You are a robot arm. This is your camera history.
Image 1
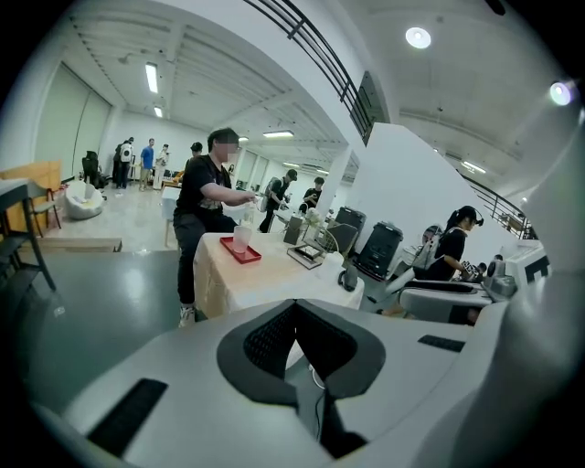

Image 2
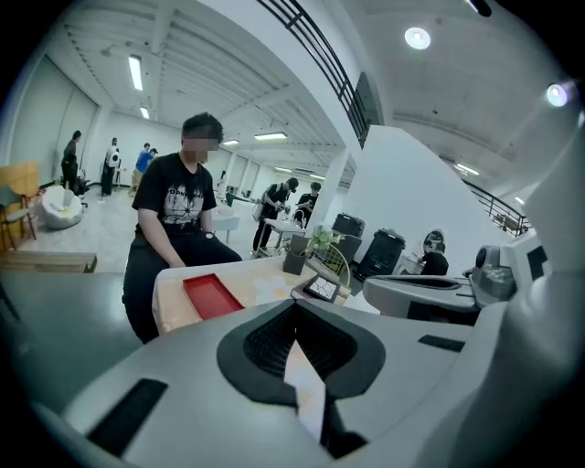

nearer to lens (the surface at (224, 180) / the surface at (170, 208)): surface at (170, 208)
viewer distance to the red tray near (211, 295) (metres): 0.32
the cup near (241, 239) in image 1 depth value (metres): 0.54
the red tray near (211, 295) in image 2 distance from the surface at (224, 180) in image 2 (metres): 5.37
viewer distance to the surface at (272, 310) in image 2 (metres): 0.08
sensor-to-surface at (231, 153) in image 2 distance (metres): 4.73
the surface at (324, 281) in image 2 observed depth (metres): 0.53
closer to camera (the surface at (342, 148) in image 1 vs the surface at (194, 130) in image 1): surface at (342, 148) in image 1
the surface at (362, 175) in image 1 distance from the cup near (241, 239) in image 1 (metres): 3.61
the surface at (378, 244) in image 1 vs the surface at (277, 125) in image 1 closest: surface at (378, 244) in image 1
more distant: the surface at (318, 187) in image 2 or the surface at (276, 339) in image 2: surface at (318, 187) in image 2
